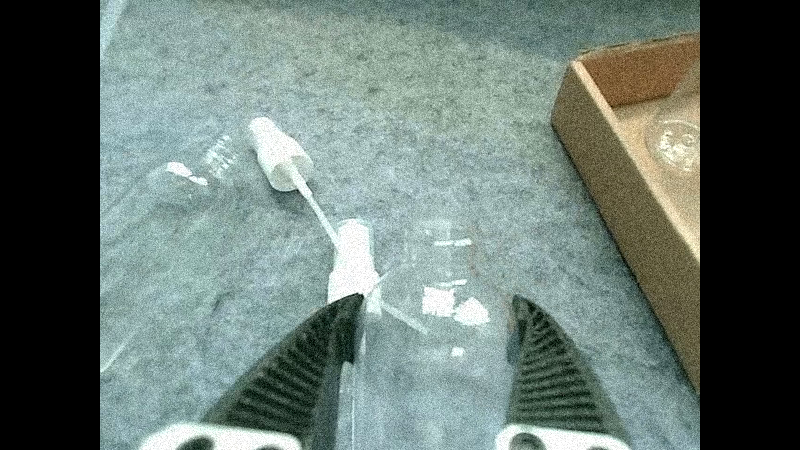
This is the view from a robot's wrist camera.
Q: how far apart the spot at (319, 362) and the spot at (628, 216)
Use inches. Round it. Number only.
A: 6
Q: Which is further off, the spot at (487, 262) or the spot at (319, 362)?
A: spot at (487, 262)
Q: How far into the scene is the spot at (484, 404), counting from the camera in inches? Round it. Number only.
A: 4
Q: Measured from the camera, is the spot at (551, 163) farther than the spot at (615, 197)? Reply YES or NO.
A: YES
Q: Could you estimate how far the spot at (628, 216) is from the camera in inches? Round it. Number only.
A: 7
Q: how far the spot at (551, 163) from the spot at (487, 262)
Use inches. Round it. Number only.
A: 3
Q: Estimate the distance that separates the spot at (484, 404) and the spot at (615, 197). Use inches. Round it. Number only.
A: 5
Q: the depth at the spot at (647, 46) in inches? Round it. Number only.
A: 8
